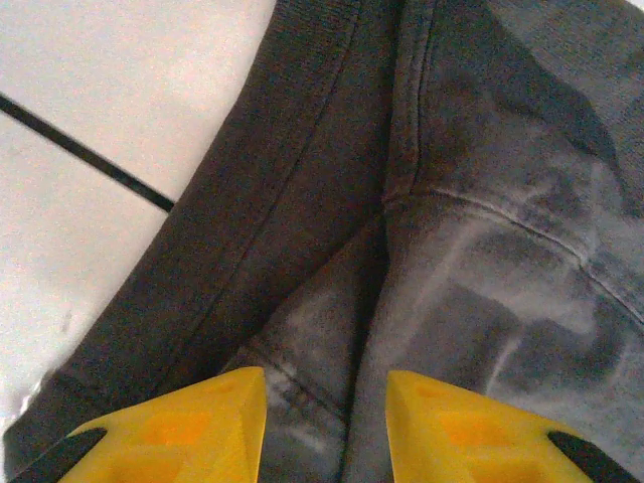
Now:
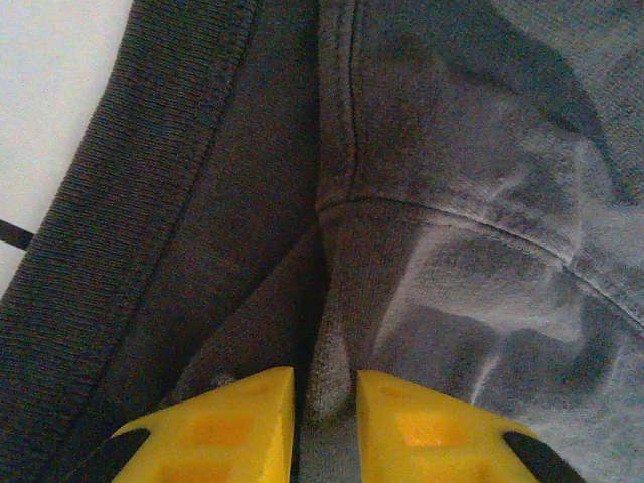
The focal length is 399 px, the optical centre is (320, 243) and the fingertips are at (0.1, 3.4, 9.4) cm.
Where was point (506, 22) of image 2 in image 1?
[541, 67]
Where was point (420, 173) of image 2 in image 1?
[468, 175]
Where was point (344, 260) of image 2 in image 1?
[402, 240]
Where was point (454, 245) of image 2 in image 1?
[490, 236]
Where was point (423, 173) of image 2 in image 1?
[470, 176]
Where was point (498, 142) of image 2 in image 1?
[530, 158]
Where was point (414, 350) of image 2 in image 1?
[451, 322]
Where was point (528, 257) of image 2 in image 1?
[549, 252]
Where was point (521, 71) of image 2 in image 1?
[552, 105]
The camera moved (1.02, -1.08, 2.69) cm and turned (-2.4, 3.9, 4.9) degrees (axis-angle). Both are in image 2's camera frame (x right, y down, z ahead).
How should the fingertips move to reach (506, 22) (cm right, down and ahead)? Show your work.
Match in image 1: (541, 67)
Lens distortion: small, but the parallax is too slight for a reliable depth
Estimated depth ≈ 10.8 cm
Right of the camera = (x - centre x) · depth / focal length = (506 - 320) · 10.8 / 399 = 5.0 cm
Down from the camera = (y - centre y) · depth / focal length = (22 - 243) · 10.8 / 399 = -6.0 cm
Offset = (right, down, depth) - fingertips = (5.0, -6.0, 10.8) - (0.1, 3.4, 9.4) = (4.9, -9.4, 1.4) cm
Is that point where the fingertips would close? no
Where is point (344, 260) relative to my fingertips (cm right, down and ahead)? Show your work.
Match in image 1: (402, 240)
Lens distortion: small
With the camera's turn undone = (402, 240) rotated by (2.4, -3.9, -4.9) degrees = (373, 218)
Parallax in y = 218 - 260 = -42 px
Pixels from centre = 218 - 243 = -25 px
Depth = (focal length · move down - pixels from centre · move ahead) / parallax = (399 · (-1.08) - (-25) · 2.69) / (-42) = (-430.92 - (-67.25)) / (-42) = -363.67 / (-42) = 8.7 cm
Right of the camera = (x - centre x) · depth / focal length = (344 - 320) · 8.7 / 399 = 0.5 cm
Down from the camera = (y - centre y) · depth / focal length = (260 - 243) · 8.7 / 399 = 0.4 cm
Offset = (right, down, depth) - fingertips = (0.5, 0.4, 8.7) - (0.1, 3.4, 9.4) = (0.4, -3.0, -0.7) cm
Is that point where the fingertips would close? no
